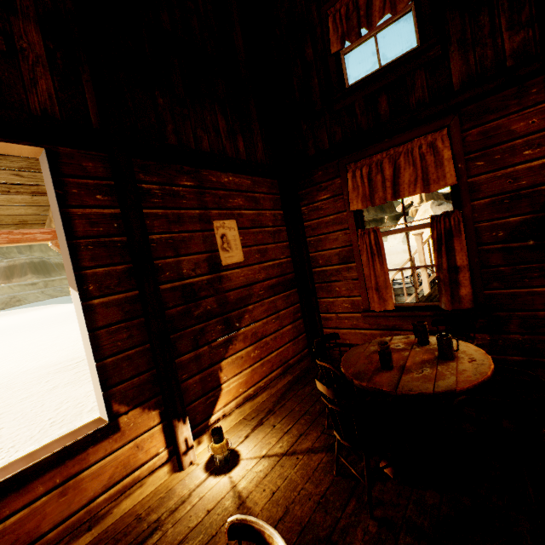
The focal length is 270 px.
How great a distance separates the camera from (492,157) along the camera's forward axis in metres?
2.85

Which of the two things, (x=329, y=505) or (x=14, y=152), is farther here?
(x=14, y=152)

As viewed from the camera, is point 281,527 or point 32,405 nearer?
point 281,527

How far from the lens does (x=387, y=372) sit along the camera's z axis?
2051 mm

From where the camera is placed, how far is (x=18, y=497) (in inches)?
70.5

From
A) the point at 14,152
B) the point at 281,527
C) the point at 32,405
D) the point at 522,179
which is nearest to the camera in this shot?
the point at 281,527

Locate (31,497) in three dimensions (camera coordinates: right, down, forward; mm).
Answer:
(-1623, 1520, 1839)

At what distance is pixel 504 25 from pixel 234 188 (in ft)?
10.4

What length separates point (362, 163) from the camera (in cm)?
366

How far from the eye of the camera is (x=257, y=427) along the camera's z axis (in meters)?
3.01

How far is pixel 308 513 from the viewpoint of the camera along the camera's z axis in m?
1.92

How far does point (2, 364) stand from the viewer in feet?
36.7

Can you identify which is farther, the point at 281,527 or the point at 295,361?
the point at 295,361

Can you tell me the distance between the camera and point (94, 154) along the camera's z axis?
236 cm

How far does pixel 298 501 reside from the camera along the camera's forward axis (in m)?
2.02

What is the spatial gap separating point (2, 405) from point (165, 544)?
732cm

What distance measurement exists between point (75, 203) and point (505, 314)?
14.3 ft

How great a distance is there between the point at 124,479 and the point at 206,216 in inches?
102

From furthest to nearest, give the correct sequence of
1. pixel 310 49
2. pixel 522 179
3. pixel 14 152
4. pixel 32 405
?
pixel 32 405, pixel 310 49, pixel 522 179, pixel 14 152

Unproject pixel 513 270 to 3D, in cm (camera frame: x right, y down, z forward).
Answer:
(255, -2, 289)

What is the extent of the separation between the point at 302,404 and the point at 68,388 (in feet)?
21.4

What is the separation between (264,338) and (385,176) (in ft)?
8.60

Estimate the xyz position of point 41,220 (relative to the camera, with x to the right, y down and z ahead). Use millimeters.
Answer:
(-3187, -710, 3756)
